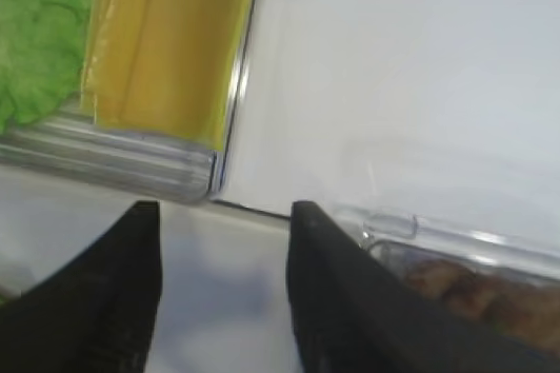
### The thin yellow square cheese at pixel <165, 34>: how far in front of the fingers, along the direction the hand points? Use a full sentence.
The remaining forward travel before the fingers are even with the thin yellow square cheese at pixel <165, 34> is 0.158 m.

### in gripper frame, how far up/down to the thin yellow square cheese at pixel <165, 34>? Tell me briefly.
It's 0.026 m up.

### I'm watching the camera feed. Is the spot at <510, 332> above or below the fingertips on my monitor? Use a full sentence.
In the image, the spot at <510, 332> is below the fingertips.

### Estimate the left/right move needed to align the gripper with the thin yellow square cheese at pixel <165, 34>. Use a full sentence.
The arm's lateral step to align the jaws with the thin yellow square cheese at pixel <165, 34> is 0.029 m to the left.

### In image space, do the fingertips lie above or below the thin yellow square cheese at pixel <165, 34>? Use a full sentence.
The fingertips appear below the thin yellow square cheese at pixel <165, 34> in the 2D image.

